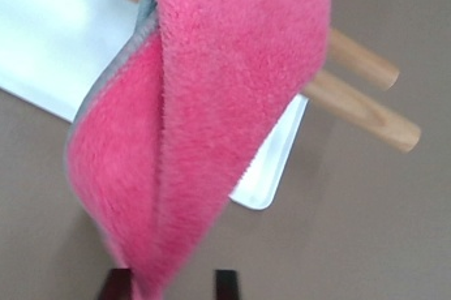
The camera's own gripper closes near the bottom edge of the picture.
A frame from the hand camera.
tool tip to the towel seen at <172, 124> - 59 mm.
